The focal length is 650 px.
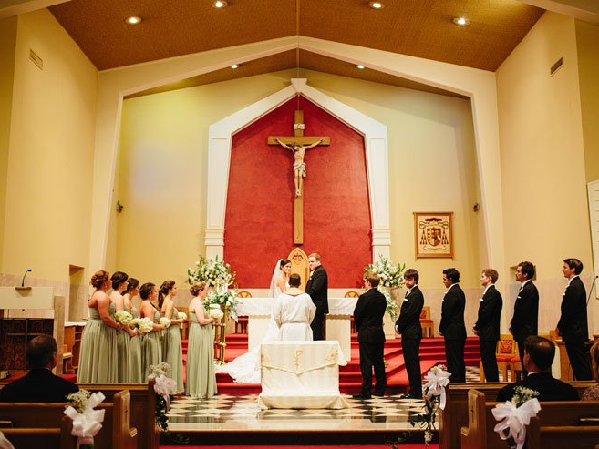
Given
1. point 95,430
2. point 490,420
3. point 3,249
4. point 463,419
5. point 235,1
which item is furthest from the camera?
point 235,1

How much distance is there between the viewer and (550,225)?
371 inches

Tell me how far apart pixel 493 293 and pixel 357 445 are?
92.8 inches

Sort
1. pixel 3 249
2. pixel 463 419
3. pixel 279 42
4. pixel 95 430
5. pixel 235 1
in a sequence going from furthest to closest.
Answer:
pixel 279 42, pixel 235 1, pixel 3 249, pixel 463 419, pixel 95 430

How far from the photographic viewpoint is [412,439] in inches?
218

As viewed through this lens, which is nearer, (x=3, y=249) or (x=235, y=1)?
(x=3, y=249)

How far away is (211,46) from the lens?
11577 mm

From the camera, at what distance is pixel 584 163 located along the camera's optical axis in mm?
8404

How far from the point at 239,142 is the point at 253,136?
12.9 inches

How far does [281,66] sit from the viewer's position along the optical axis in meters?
13.3

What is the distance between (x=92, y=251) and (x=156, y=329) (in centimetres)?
444

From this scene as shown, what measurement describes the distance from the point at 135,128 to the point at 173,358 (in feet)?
22.3

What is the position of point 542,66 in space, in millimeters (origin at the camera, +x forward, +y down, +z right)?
(9701, -2363, 3634)

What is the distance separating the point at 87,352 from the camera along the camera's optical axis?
6.34 metres

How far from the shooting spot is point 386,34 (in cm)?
1101

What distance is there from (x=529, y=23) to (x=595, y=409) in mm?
8066

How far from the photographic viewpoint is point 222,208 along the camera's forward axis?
12.8 meters

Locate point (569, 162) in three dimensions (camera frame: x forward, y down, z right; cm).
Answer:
(882, -84, 368)

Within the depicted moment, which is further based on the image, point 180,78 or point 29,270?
point 180,78

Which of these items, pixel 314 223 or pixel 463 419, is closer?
pixel 463 419

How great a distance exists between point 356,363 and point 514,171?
176 inches

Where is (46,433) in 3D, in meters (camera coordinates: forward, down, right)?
(2.91, 0.94, -1.13)

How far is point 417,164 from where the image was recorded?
13.1 meters
